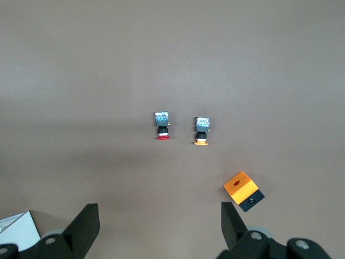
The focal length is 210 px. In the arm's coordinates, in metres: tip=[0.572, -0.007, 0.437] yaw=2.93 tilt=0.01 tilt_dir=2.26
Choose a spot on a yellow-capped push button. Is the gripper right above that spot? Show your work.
Yellow-capped push button: pixel (201, 132)
Where the gripper would land: (166, 133)
Error right in the picture ≈ 0.097 m
Error up in the picture ≈ 0.000 m
Picture right, in the arm's axes = (cos(yaw), sin(yaw)) = (cos(2.93), sin(2.93)) = (-0.978, 0.210)
Picture up, in the arm's axes = (-sin(yaw), cos(yaw)) = (-0.210, -0.978)
Move = error right × picture right + error up × picture up = 0.097 × (-0.978, 0.210) + 0.000 × (-0.210, -0.978) = (-0.095, 0.020) m
Target = tip + move = (0.572, -0.007) + (-0.095, 0.020) = (0.477, 0.013) m
Length of the move = √((-0.095)² + 0.020²) = 0.097 m
Lined up (within 0.02 m)? 0.097 ≥ 0.02, so no
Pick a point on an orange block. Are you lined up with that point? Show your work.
Orange block: pixel (242, 191)
Where the gripper would land: (166, 133)
Error right in the picture ≈ 0.201 m
Error up in the picture ≈ -0.151 m
Picture right, in the arm's axes = (cos(yaw), sin(yaw)) = (cos(2.93), sin(2.93)) = (-0.978, 0.210)
Picture up, in the arm's axes = (-sin(yaw), cos(yaw)) = (-0.210, -0.978)
Move = error right × picture right + error up × picture up = 0.201 × (-0.978, 0.210) + (-0.151) × (-0.210, -0.978) = (-0.165, 0.190) m
Target = tip + move = (0.572, -0.007) + (-0.165, 0.190) = (0.407, 0.183) m
Length of the move = √((-0.165)² + 0.190²) = 0.252 m
Lined up (within 0.02 m)? 0.252 ≥ 0.02, so no
